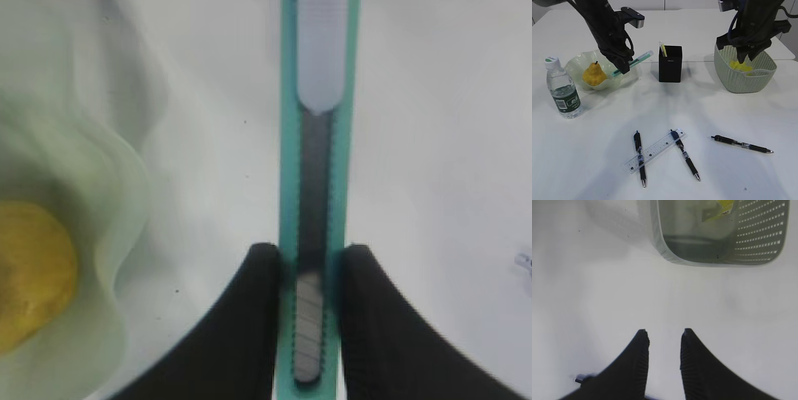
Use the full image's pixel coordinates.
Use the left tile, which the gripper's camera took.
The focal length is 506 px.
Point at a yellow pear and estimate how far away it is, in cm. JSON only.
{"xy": [12, 275], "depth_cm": 20.4}
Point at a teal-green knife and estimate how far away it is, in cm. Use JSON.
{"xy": [322, 73], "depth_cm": 9.5}
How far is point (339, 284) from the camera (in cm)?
10.9
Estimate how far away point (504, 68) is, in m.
0.24
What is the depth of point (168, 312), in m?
0.26
